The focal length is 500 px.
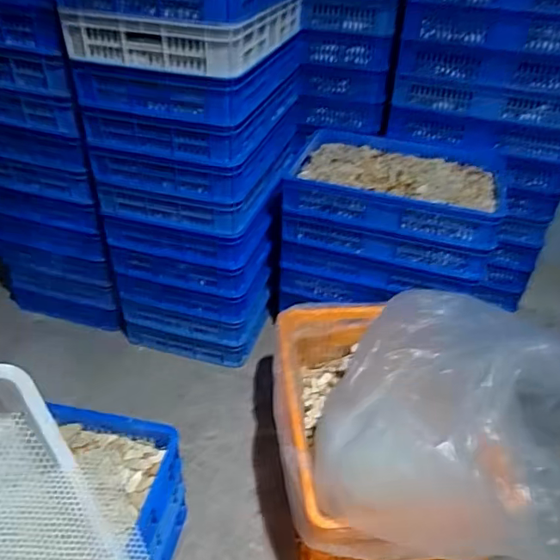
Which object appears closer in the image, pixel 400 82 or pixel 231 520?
pixel 231 520

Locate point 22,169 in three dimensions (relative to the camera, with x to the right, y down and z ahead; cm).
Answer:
(-71.3, -30.7, 139.1)

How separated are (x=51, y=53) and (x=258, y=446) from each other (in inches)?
43.21

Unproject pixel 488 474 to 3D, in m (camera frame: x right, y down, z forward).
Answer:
(0.368, 0.344, 0.862)

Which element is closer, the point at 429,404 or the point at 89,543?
the point at 89,543

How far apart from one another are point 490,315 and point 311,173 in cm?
72.1

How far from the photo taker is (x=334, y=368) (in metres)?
1.28

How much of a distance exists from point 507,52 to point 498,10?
0.11 metres

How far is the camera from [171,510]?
41.36 inches

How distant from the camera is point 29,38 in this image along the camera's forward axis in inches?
45.88

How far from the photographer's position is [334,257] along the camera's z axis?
1.43 meters

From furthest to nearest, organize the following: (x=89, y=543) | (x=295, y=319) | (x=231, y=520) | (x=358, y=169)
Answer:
(x=358, y=169), (x=295, y=319), (x=231, y=520), (x=89, y=543)

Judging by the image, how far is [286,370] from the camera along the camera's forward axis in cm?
114.0

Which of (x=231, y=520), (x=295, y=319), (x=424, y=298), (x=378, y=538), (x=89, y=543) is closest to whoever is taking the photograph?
(x=89, y=543)

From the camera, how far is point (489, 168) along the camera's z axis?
1563mm

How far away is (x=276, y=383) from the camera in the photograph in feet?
3.65

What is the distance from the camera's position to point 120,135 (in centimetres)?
121.0

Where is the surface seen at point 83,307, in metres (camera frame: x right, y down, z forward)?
(-0.656, 0.093, 1.656)

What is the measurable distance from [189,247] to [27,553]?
0.88 meters

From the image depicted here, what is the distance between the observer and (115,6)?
104.3cm

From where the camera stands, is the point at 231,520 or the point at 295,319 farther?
the point at 295,319

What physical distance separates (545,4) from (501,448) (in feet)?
3.72

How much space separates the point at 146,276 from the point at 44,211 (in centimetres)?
36.0
